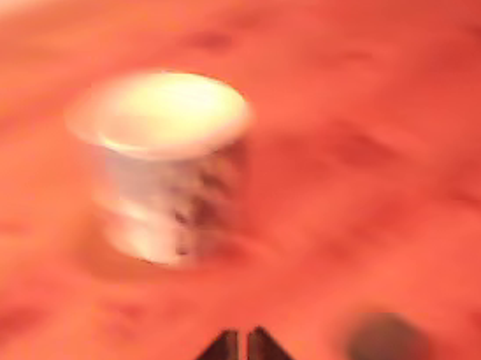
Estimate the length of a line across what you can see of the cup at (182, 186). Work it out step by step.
Actual size ≈ 11.1 cm
Edge pixels: (144, 72), (205, 253)
Size in the image = sqrt((205 - 144)^2 + (253 - 72)^2) = 191 px
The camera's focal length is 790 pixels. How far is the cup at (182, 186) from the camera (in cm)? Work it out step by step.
Depth = focal length * actual size / size in the image = 790 * 11.1 / 191 = 45.9 cm
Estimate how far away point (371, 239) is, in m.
0.45
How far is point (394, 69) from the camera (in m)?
0.61
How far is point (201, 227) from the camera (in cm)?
43.6
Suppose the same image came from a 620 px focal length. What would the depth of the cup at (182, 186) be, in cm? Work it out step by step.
Depth = focal length * actual size / size in the image = 620 * 11.1 / 191 = 36.0 cm
